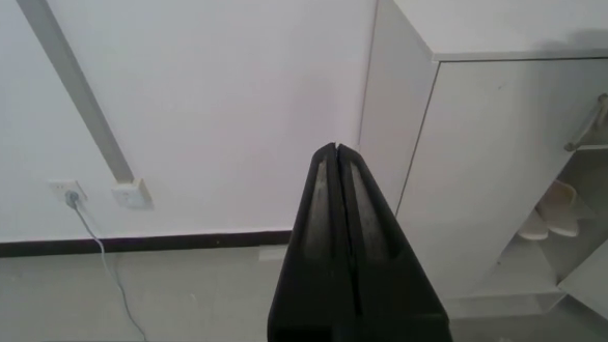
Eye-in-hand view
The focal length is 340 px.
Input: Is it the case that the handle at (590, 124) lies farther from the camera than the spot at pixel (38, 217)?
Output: no
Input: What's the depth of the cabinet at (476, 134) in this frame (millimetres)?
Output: Maybe 487 millimetres.
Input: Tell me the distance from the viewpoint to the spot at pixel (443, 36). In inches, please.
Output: 16.6 inches from the camera.
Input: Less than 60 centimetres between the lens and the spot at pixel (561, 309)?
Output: no
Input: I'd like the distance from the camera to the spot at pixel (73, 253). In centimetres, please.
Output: Its depth is about 120.0 centimetres.
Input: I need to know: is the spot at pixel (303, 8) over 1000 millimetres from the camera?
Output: no
